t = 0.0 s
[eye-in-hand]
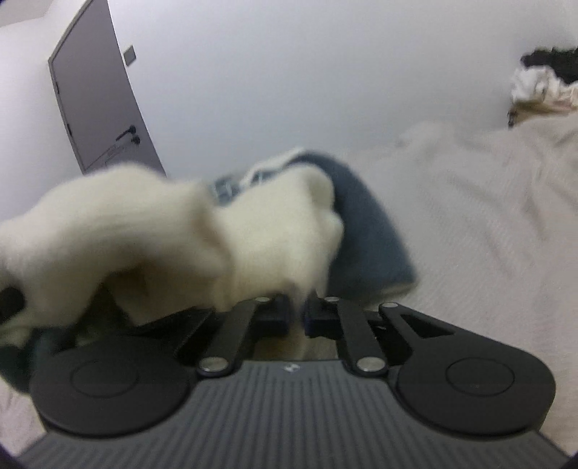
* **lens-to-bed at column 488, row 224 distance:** 20.7 cm
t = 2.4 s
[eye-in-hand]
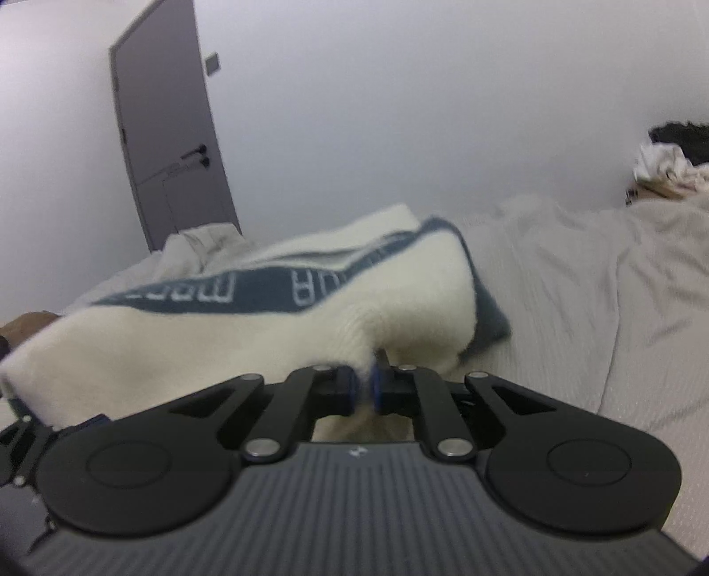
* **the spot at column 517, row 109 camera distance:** 84.3 cm
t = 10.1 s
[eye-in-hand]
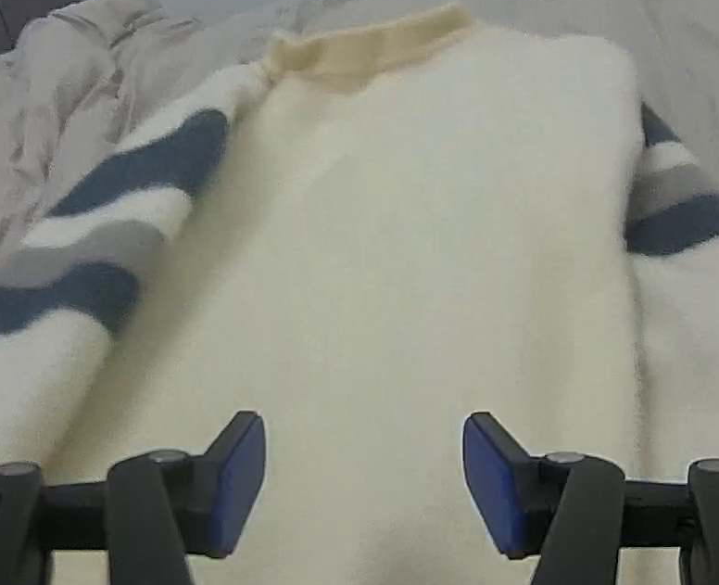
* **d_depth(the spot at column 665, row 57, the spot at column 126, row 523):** 38.4 cm
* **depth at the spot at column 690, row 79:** 43.4 cm
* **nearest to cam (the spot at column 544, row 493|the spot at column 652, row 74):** the spot at column 544, row 493
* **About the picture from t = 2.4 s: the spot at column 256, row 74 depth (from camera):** 115.9 cm
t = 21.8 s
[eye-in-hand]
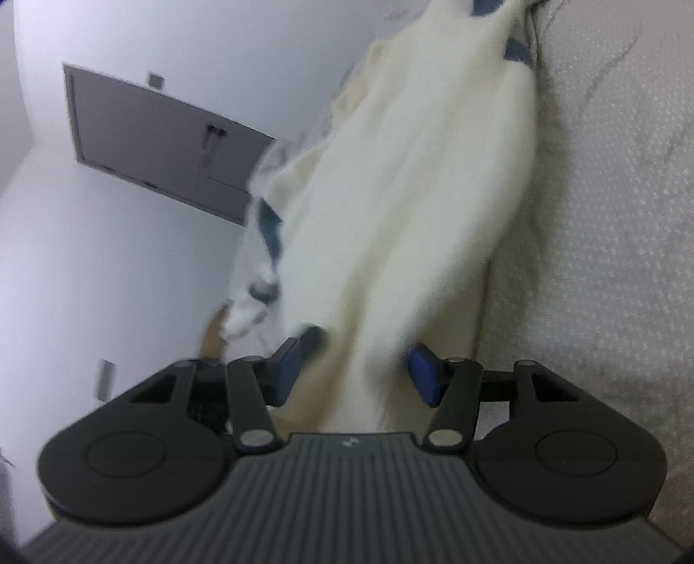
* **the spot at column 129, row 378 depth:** 165.8 cm
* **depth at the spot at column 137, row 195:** 203.2 cm
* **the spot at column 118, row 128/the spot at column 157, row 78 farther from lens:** the spot at column 118, row 128
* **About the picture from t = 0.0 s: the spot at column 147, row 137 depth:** 131.2 cm
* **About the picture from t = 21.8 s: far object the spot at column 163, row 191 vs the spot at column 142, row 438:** the spot at column 163, row 191
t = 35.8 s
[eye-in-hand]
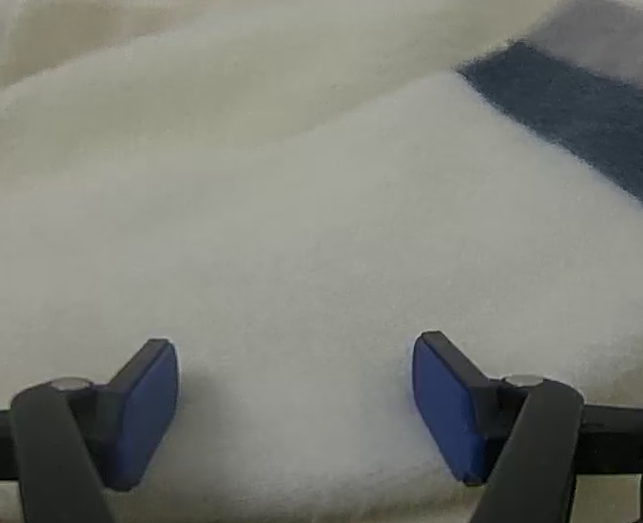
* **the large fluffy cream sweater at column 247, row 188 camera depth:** 20.3 cm
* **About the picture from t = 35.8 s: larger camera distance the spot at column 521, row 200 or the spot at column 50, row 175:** the spot at column 50, row 175
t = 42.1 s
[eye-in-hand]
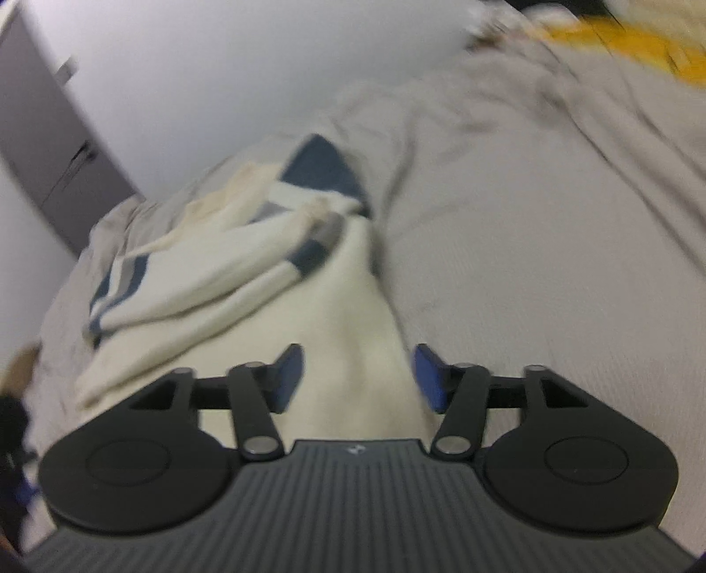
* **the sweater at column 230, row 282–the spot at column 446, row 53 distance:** 105.2 cm
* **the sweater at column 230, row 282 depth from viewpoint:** 30.0 cm
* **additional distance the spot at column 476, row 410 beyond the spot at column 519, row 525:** 3.4 cm
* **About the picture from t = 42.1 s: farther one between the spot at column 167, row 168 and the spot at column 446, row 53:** the spot at column 167, row 168
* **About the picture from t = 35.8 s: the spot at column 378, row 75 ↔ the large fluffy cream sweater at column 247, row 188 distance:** 6.8 cm
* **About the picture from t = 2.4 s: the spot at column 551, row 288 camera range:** 30.2 cm
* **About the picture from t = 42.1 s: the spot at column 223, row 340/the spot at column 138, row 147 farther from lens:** the spot at column 138, row 147
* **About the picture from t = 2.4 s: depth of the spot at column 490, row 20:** 74.0 cm
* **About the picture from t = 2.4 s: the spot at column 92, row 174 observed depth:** 152.7 cm
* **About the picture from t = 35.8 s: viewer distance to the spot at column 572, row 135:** 18.7 cm
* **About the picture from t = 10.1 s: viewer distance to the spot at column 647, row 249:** 31.7 cm
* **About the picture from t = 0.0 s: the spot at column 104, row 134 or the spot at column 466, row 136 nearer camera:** the spot at column 466, row 136
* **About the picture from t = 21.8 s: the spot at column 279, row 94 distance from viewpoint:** 132.7 cm
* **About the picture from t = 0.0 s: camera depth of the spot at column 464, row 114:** 75.9 cm
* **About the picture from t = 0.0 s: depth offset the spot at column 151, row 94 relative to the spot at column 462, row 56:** 51.2 cm
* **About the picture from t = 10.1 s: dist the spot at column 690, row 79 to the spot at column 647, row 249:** 20.0 cm
